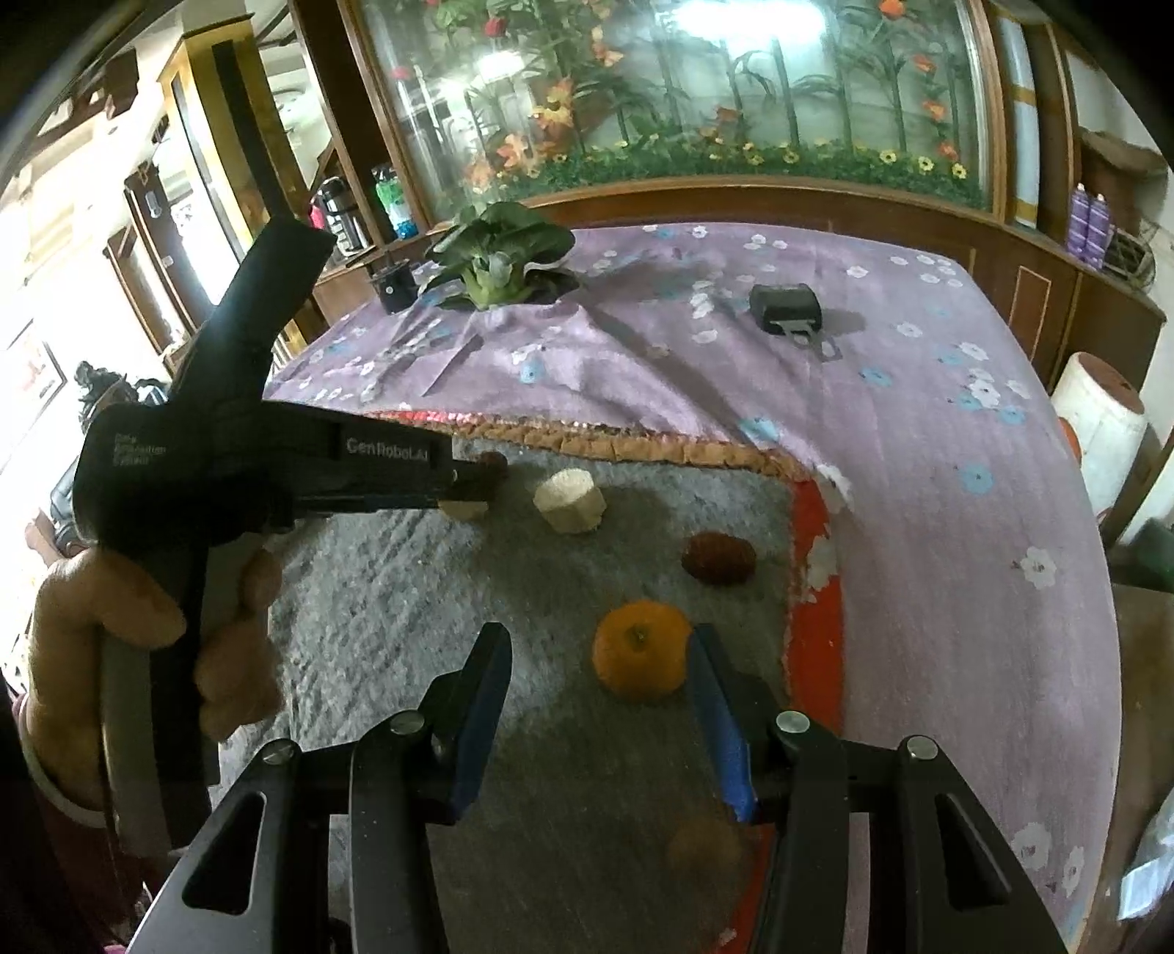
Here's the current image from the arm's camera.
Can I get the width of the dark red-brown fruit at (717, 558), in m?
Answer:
0.020 metres
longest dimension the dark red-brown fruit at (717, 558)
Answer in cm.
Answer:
2.8 centimetres
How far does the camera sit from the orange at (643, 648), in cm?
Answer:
13.3 centimetres
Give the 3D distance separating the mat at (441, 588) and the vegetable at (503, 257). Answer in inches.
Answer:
11.8 inches
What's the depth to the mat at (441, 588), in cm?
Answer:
19.9 centimetres
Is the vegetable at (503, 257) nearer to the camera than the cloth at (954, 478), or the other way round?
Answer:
the cloth
